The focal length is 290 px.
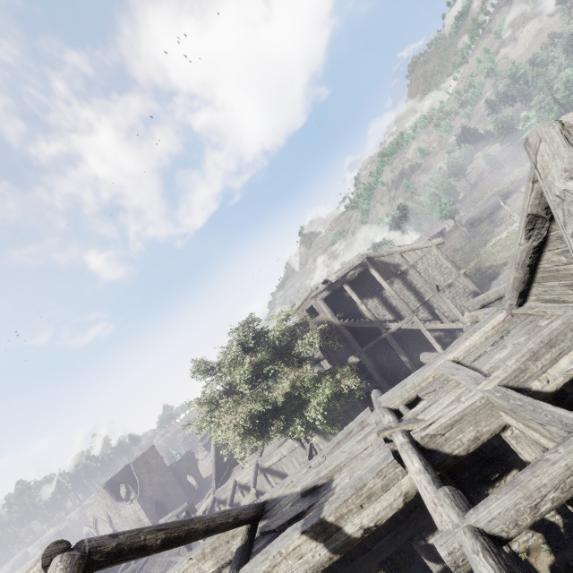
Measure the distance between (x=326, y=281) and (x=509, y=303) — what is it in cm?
1435

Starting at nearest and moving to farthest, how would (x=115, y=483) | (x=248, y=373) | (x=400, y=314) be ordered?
(x=248, y=373)
(x=400, y=314)
(x=115, y=483)

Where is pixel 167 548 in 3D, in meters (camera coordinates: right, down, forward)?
(-2.31, 5.10, 5.58)

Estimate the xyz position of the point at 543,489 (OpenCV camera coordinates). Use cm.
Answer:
(308, 243, 343)

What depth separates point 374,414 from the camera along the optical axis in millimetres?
8000

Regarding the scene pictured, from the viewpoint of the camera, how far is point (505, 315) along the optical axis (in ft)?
25.1

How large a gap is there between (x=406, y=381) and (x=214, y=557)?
779 centimetres

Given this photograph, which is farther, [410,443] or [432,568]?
[432,568]

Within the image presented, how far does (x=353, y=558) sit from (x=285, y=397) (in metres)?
7.47

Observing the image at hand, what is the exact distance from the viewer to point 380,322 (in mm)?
21203

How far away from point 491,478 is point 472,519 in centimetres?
527

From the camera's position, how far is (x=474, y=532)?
3504 millimetres

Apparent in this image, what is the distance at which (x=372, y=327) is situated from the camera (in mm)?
23328

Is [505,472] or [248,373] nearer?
[505,472]

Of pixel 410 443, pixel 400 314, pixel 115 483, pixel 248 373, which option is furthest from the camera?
pixel 115 483

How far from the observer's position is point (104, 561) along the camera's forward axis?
4.55 metres

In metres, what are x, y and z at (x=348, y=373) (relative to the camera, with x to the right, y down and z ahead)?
(3.08, 4.32, 14.19)

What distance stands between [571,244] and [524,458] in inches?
189

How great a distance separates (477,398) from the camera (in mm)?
5629

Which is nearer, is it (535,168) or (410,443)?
(535,168)

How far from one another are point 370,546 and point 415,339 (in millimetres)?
16713

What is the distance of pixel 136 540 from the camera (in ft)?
16.6

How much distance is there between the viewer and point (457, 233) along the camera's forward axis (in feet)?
199
